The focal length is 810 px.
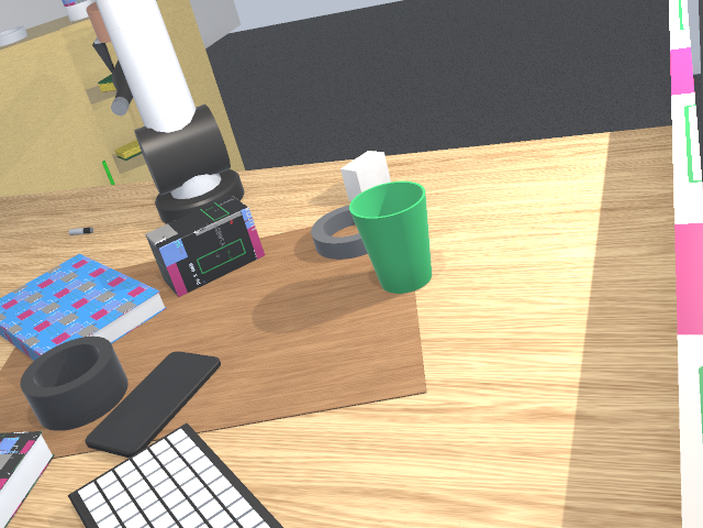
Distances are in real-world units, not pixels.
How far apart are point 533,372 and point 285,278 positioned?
37.8cm

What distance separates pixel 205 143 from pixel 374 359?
20.97 inches

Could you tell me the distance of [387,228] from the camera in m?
0.89

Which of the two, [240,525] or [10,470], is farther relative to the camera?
[10,470]

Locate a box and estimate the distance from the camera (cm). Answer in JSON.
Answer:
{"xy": [365, 173], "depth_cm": 116.4}

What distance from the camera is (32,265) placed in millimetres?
1279

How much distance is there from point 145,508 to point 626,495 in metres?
0.40

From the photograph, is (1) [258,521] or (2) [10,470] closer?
(1) [258,521]

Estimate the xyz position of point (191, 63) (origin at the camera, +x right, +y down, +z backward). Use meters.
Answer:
(-0.444, -0.557, -2.244)

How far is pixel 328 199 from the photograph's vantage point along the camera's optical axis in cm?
122.0

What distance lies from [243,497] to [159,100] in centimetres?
70.2

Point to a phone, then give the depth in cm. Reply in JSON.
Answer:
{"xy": [152, 404], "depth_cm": 85.6}

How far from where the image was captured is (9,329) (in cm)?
104.3

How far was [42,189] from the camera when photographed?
2259 millimetres

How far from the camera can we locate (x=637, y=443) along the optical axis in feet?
2.19

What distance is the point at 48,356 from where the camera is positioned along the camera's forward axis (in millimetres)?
913

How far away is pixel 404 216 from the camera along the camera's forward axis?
883 millimetres

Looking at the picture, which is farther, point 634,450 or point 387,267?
point 387,267

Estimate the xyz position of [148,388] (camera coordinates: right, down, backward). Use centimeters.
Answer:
(-22.2, 13.7, -88.2)

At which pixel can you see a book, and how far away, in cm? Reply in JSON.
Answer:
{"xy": [71, 307], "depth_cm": 105.4}
